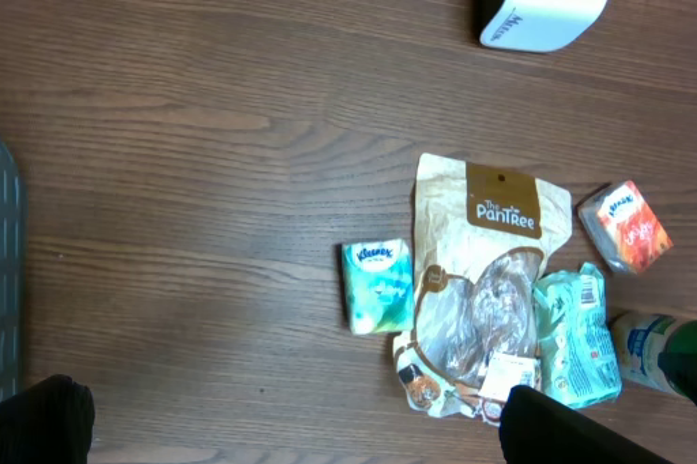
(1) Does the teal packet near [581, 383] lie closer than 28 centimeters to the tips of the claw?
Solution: No
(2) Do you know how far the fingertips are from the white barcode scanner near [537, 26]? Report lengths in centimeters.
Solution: ~42.1 centimeters
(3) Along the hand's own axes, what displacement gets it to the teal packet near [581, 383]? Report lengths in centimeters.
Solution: Right 25.5 centimeters, then down 20.6 centimeters, then forward 22.3 centimeters
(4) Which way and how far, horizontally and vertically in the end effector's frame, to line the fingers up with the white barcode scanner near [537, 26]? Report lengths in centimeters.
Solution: Right 21.2 centimeters, then up 7.6 centimeters
